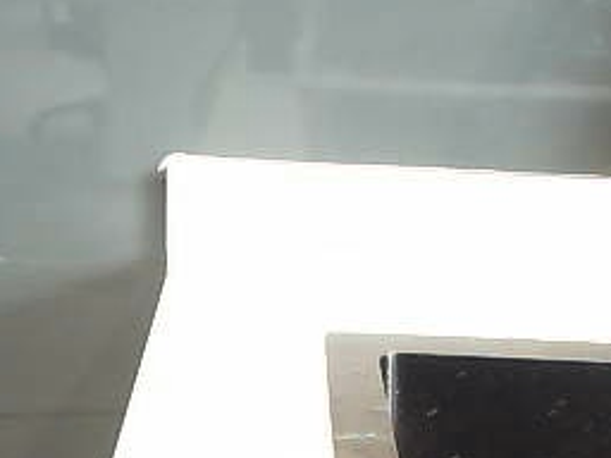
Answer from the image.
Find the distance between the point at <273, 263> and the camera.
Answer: Approx. 60.4 cm
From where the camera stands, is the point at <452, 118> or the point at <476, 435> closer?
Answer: The point at <476, 435>
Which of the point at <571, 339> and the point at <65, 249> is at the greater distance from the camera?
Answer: The point at <65, 249>
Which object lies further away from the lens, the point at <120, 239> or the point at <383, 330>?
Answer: The point at <120, 239>
